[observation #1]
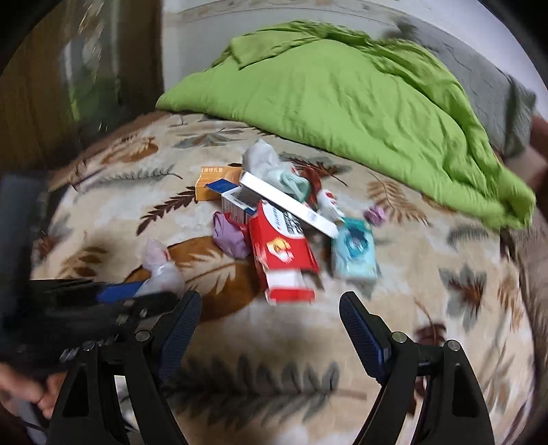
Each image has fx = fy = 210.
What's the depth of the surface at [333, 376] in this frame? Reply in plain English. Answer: I'd estimate 5.9 in.
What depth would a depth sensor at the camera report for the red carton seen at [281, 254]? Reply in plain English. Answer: Estimated at 6.8 in.
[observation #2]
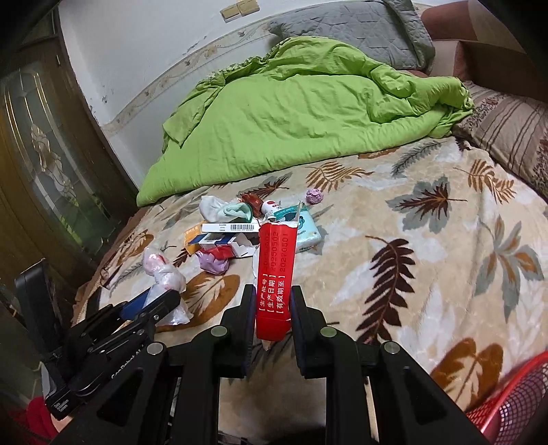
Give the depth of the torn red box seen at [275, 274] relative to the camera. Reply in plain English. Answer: 4.3 in or so.
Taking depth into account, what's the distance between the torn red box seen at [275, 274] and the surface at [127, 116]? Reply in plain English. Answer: I get 54.5 in.
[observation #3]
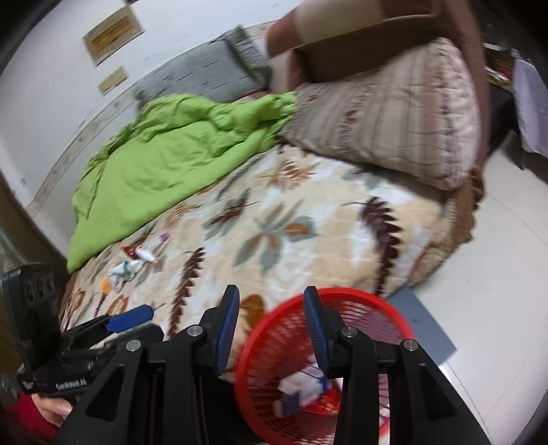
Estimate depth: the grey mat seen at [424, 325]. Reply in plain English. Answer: About 11.6 in.
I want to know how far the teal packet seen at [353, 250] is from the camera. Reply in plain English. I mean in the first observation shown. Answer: 8.8 in, roughly.
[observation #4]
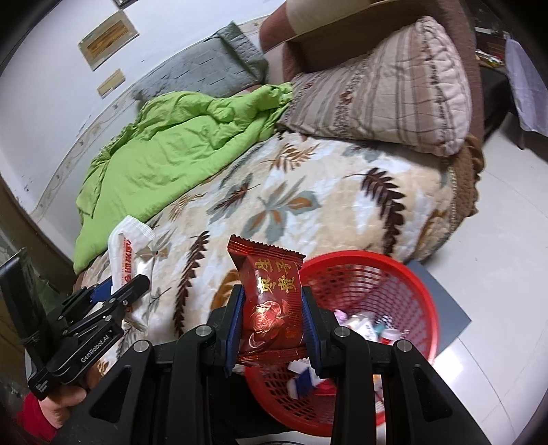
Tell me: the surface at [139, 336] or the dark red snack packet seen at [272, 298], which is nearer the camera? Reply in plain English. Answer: Should be the dark red snack packet seen at [272, 298].
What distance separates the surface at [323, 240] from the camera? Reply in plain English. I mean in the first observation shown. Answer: Somewhere near 10.5 in.
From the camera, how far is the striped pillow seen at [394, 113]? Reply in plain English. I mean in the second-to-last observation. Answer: Roughly 11.5 in from the viewpoint.
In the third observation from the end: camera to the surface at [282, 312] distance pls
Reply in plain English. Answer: About 4.4 in from the camera.
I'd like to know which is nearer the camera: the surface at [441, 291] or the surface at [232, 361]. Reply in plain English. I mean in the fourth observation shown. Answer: The surface at [232, 361] is closer.
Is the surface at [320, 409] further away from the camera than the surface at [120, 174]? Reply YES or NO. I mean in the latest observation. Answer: NO
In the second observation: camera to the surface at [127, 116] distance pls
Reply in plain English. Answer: The depth is 35.2 in.
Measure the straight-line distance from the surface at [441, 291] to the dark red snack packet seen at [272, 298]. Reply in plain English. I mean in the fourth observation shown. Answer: ~14.7 in
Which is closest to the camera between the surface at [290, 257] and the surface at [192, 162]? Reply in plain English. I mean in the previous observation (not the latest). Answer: Looks like the surface at [290, 257].
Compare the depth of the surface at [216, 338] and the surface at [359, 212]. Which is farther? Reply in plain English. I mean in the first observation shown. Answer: The surface at [359, 212].
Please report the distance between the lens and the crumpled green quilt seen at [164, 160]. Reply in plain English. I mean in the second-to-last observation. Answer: Maybe 28.8 in.
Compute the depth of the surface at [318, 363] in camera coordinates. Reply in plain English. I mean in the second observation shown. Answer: Looks like 2.6 in.
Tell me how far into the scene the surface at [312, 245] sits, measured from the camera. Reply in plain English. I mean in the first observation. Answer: Approximately 10.2 in.
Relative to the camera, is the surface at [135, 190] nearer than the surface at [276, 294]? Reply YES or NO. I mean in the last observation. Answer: NO
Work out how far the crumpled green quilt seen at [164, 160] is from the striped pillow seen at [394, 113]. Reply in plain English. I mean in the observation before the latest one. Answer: About 31.2 in.
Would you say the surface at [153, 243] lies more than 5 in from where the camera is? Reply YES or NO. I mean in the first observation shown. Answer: YES
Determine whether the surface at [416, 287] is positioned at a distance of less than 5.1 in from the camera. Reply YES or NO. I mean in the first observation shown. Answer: NO
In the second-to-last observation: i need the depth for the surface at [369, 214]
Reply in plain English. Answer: 12.4 in or so.
